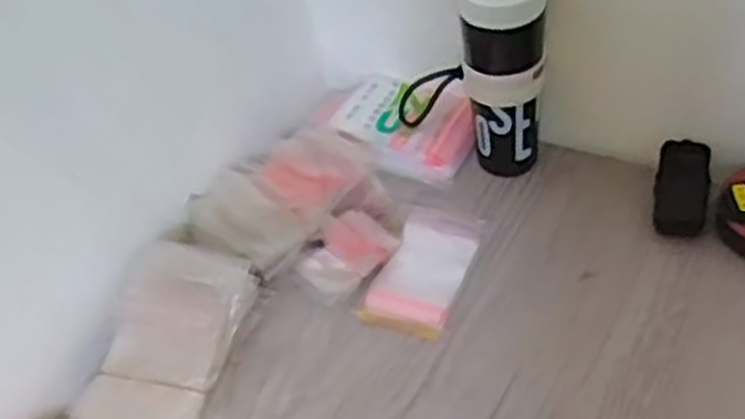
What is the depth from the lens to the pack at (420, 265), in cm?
88.9
